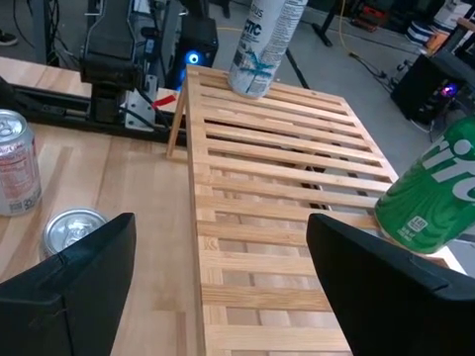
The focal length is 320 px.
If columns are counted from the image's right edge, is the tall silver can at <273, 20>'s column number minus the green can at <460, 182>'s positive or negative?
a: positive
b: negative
a
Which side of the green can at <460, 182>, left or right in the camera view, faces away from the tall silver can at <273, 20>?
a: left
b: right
b
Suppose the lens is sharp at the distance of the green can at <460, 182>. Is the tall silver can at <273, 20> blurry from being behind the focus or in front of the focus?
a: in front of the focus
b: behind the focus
b
